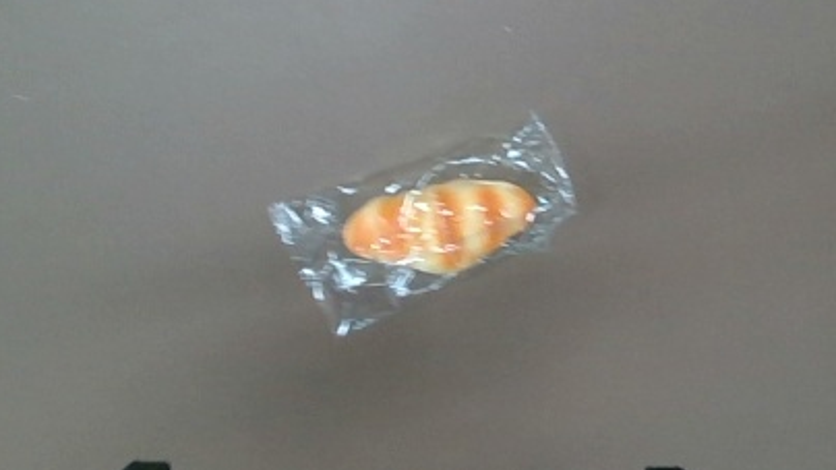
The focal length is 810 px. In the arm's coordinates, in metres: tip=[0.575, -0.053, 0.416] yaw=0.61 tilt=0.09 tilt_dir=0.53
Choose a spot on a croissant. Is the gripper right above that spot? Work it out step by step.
Croissant: pixel (431, 224)
Going straight down, the gripper lands at: (385, 155)
Gap right in the picture ≈ 0.030 m
Gap up in the picture ≈ -0.045 m
Picture right, in the arm's axes = (cos(yaw), sin(yaw)) = (cos(0.61), sin(0.61)) = (0.820, 0.573)
Picture up, in the arm's axes = (-sin(yaw), cos(yaw)) = (-0.573, 0.820)
Move = gap right × picture right + gap up × picture up = 0.030 × (0.820, 0.573) + (-0.045) × (-0.573, 0.820) = (0.050, -0.020) m
Goal = tip + move = (0.575, -0.053) + (0.050, -0.020) = (0.625, -0.073) m
Length of the move = √(0.050² + (-0.020)²) = 0.054 m
Lined up (within 0.02 m)? 0.054 ≥ 0.02, so no
